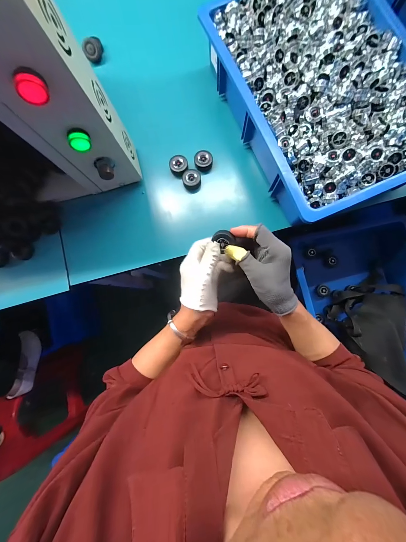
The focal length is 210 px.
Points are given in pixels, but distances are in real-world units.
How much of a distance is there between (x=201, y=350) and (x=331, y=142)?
399 millimetres

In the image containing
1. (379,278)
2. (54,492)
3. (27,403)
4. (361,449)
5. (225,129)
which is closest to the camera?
(361,449)

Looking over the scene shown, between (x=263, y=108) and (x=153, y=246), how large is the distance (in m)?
0.419

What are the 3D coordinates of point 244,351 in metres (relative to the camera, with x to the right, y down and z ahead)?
(0.065, 0.126, 0.330)

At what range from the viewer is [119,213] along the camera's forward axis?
529 millimetres

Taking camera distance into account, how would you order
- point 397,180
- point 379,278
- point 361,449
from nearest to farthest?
point 361,449
point 397,180
point 379,278

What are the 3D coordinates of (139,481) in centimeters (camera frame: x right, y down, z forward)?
(-5.4, 18.1, 18.2)

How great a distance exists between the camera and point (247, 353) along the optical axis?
32.6cm

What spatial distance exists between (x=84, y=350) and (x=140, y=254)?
0.746m

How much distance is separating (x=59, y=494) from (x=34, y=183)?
1.544 feet

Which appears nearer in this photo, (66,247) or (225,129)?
(66,247)

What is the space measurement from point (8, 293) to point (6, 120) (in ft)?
0.987

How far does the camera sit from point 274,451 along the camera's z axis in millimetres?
197

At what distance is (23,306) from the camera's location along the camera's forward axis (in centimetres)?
106.3

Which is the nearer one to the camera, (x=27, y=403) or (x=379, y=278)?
(x=379, y=278)

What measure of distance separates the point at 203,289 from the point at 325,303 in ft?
1.502

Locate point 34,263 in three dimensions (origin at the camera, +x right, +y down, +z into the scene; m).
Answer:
(-0.336, -0.015, 0.420)

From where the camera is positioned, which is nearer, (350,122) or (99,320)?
(350,122)

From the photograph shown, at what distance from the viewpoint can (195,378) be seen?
0.280 m

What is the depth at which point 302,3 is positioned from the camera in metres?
0.369

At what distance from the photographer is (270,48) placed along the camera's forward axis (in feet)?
1.179

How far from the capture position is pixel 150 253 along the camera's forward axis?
621 mm

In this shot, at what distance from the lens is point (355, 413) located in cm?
21.4
